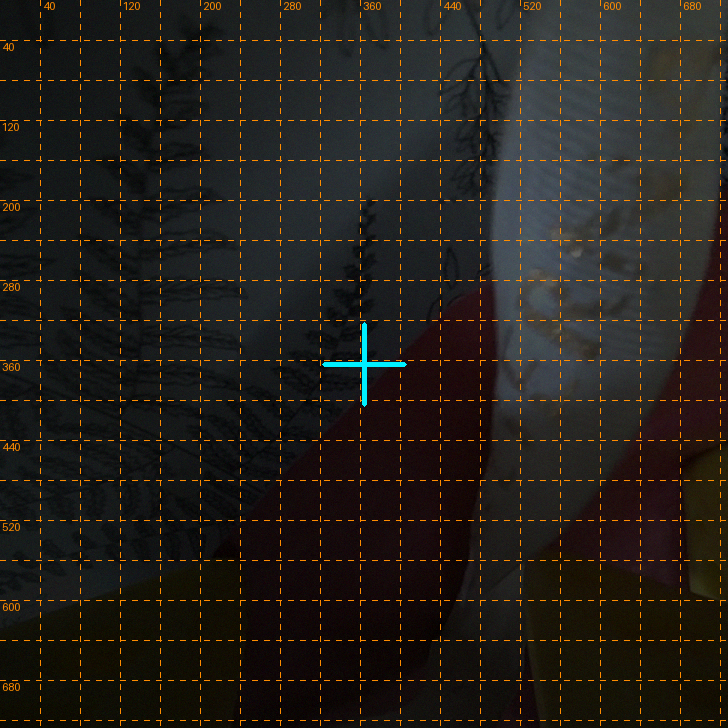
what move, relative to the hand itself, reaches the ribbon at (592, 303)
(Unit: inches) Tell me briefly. Approximately 1.0 in to the right, 1.9 in up and 0.1 in back.
